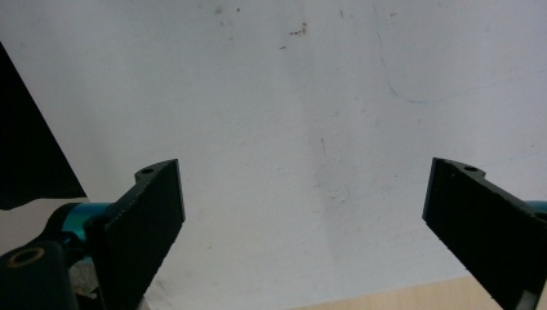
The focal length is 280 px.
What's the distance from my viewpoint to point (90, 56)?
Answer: ~23.3 cm
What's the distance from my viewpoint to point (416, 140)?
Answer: ~24.7 cm
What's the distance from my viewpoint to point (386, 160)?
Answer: ~25.4 cm
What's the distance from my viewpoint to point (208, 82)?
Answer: ~23.6 cm
